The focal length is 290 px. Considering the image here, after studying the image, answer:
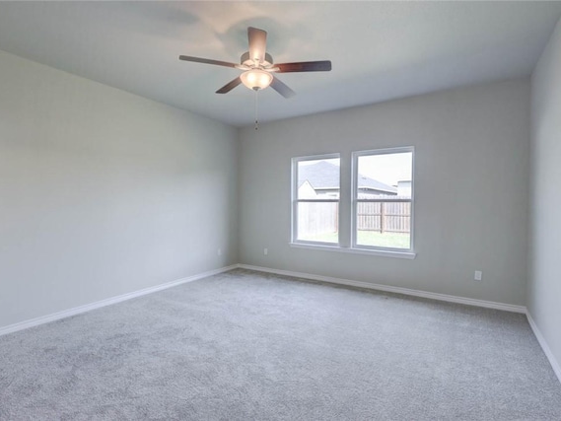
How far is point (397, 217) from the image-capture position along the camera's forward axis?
427 centimetres

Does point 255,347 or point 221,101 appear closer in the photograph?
point 255,347

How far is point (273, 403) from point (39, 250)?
2893mm

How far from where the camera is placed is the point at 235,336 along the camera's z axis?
279 cm

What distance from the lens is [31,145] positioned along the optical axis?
9.77ft

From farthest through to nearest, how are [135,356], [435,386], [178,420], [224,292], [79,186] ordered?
[224,292]
[79,186]
[135,356]
[435,386]
[178,420]

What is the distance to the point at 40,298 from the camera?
121 inches

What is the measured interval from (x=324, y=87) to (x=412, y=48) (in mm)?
1159

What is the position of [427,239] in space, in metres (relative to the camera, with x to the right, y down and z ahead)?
(2.01, 0.39, 3.99)

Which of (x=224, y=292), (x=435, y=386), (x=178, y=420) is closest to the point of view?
(x=178, y=420)

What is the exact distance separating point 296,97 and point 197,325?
3158mm

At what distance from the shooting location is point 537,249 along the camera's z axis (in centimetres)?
292

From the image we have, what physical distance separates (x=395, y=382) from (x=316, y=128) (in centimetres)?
380

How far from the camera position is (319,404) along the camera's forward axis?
6.08 ft

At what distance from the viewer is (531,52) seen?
2829mm

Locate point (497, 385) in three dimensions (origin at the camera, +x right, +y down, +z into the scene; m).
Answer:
(1.52, 1.23, 2.05)

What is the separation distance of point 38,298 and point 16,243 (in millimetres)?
635

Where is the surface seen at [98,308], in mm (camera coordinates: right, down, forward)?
(-2225, 1191, 3514)

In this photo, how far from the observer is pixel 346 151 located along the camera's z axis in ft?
15.1

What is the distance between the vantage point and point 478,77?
11.1 ft

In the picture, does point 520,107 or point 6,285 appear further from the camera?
point 520,107

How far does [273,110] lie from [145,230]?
8.76ft

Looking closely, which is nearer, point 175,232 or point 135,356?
point 135,356
